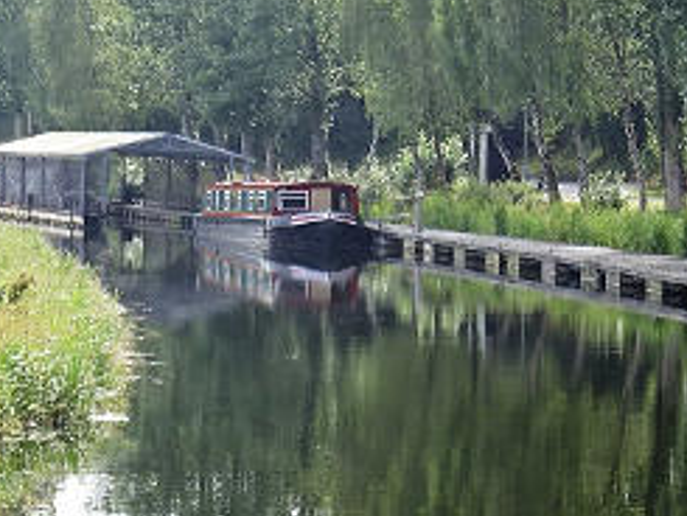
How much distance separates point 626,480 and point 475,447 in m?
2.62

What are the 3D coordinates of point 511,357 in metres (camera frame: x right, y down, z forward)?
(2.66, 1.58, 32.72)

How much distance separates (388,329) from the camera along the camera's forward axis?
37700mm

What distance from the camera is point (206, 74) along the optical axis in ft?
241

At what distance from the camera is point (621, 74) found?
5051cm

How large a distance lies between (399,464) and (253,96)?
5265cm

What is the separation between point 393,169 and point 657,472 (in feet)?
162

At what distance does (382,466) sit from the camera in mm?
22184

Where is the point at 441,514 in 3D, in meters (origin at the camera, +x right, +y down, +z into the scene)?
(0.91, 2.39, 19.31)

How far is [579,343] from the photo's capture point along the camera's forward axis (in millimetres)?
34520

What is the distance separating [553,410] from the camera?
2663 centimetres

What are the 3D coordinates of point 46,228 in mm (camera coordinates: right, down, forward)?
(-10362, -1034, 73632)

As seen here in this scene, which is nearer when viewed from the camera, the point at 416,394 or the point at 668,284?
the point at 416,394

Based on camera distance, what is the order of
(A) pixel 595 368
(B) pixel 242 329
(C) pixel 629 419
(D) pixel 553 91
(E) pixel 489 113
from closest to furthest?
(C) pixel 629 419
(A) pixel 595 368
(B) pixel 242 329
(D) pixel 553 91
(E) pixel 489 113

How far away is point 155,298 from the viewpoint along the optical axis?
4431 cm

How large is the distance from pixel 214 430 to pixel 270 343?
1100 cm

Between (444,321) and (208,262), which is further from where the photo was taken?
(208,262)

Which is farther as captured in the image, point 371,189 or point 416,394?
point 371,189

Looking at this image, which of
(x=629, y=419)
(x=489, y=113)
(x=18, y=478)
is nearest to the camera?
(x=18, y=478)

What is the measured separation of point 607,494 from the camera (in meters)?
20.4

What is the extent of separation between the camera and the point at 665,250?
148 feet

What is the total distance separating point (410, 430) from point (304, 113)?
5113 cm

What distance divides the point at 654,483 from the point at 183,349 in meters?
14.4
